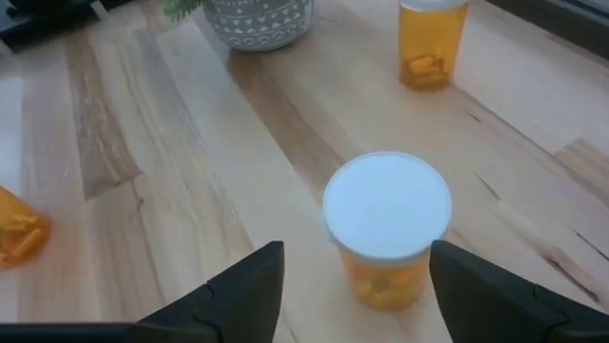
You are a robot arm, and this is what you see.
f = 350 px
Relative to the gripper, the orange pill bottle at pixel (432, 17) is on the right.
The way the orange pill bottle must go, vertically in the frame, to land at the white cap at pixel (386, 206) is down.
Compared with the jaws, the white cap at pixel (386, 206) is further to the right in the image.
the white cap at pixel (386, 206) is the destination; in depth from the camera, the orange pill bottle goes closer
